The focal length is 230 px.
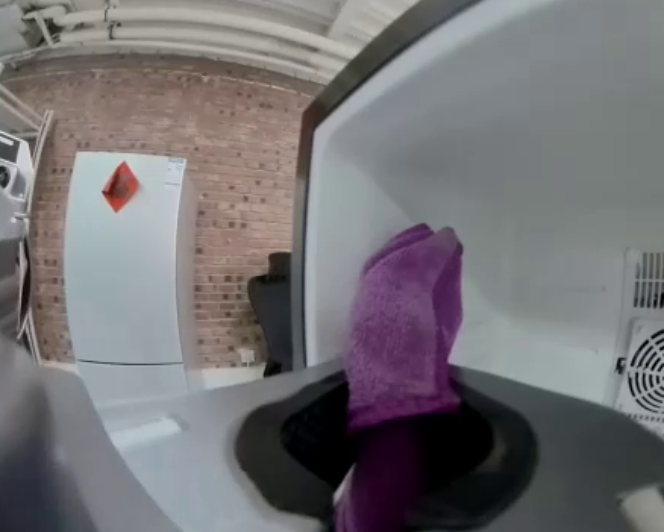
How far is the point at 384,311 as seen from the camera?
8.9 centimetres

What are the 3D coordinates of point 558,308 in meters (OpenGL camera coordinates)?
(0.195, -0.043, -0.140)

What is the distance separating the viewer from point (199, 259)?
4.493 feet

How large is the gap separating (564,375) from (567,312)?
0.060 meters

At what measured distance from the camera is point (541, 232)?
0.151 m

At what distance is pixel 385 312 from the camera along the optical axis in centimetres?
8.9

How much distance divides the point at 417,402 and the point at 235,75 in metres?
1.936

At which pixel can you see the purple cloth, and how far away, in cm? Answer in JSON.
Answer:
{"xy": [405, 305], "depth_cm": 8.9}

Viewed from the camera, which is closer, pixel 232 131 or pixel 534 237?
pixel 534 237

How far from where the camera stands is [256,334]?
1.512 m

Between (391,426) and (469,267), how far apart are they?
5.86 inches

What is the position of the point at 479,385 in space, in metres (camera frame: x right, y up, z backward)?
(0.052, -0.047, -0.069)

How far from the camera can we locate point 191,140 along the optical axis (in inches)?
49.57

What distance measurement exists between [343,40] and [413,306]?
1.954 meters

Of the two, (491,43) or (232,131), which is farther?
(232,131)

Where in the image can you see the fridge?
(579, 137)

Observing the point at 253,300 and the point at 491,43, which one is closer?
the point at 491,43

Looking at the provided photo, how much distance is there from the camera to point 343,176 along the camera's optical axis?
0.105m

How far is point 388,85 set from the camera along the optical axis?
0.185 ft
